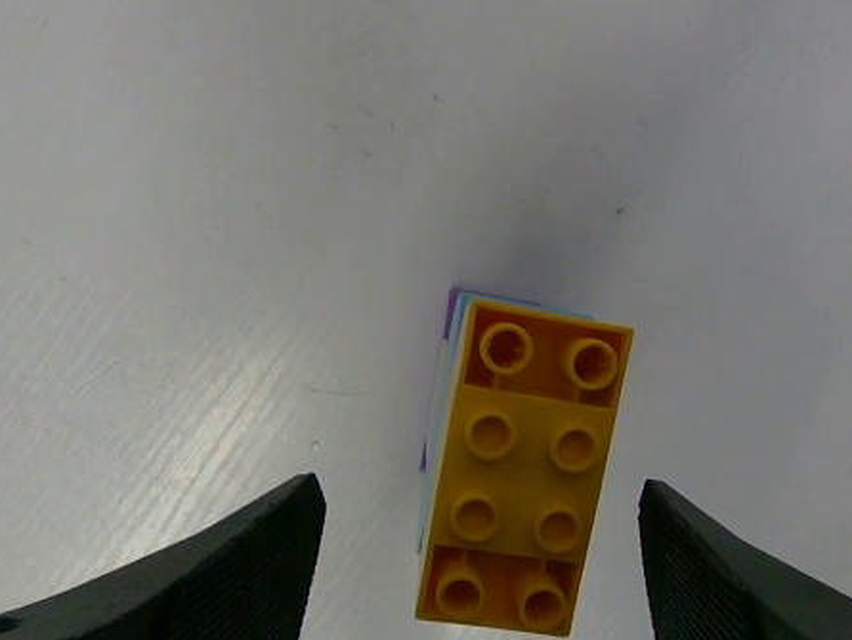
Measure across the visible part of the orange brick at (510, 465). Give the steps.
True size: about 6.2 cm
Edges: (477, 625), (544, 308)
Apparent size = sqrt((544 - 477)^2 + (625 - 308)^2) = 324 px
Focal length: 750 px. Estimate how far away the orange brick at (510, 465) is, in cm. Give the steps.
Depth = focal length * true size / apparent size = 750 * 6.2 / 324 = 14.4 cm
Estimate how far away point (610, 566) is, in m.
0.27
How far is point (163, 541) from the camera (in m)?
0.25
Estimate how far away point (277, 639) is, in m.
0.12
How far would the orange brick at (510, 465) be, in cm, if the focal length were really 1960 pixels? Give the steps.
Depth = focal length * true size / apparent size = 1960 * 6.2 / 324 = 37.5 cm
